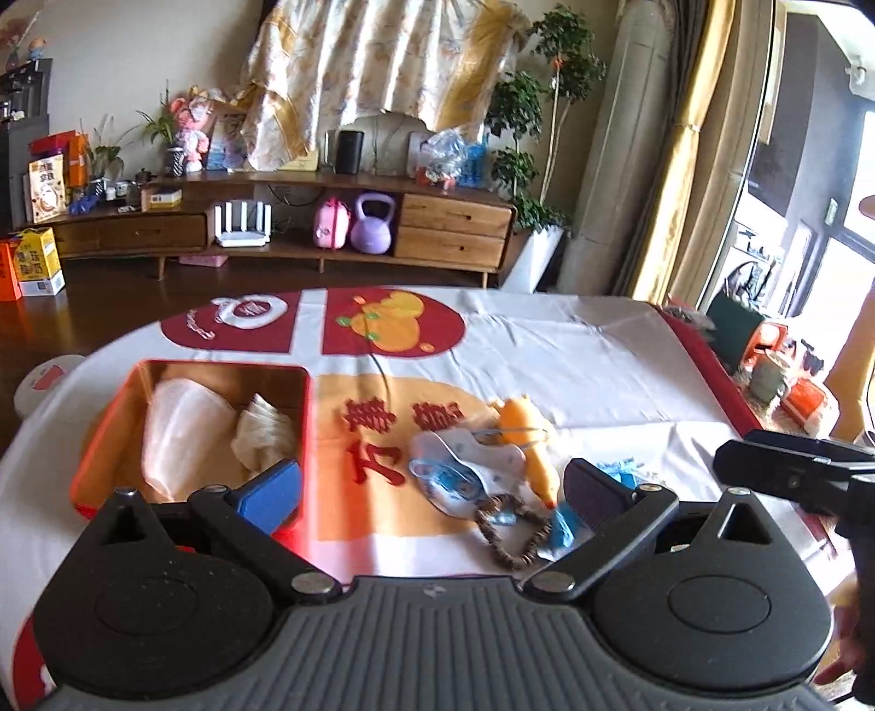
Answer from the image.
- deeper of the brown scrunchie and the purple kettlebell: the purple kettlebell
- the orange-rimmed tin box located at (110,462) depth value: 26 cm
- depth of the wooden sideboard: 174 cm
